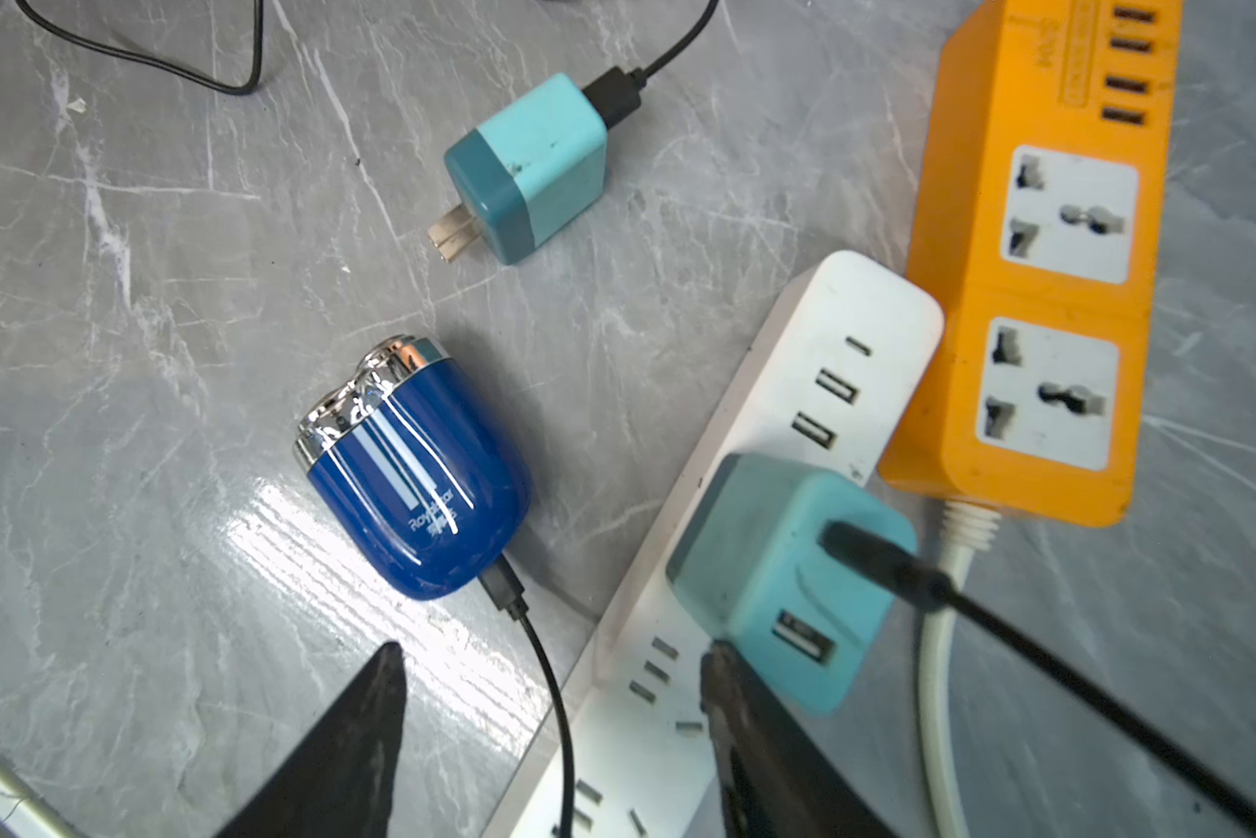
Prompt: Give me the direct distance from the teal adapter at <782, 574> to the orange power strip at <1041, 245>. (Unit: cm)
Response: The distance from the teal adapter at <782, 574> to the orange power strip at <1041, 245> is 12.6 cm.

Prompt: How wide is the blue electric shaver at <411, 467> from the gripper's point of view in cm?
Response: For the blue electric shaver at <411, 467>, the width is 5.2 cm.

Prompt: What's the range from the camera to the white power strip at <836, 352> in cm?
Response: In camera coordinates, the white power strip at <836, 352> has a depth of 14.6 cm.

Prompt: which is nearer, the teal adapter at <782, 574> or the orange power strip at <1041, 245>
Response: The teal adapter at <782, 574> and the orange power strip at <1041, 245> differ in depth, and the closer of them is the teal adapter.

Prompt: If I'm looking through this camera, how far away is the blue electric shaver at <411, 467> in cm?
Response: Seen from the camera, the blue electric shaver at <411, 467> lies at a depth of 14.1 cm.

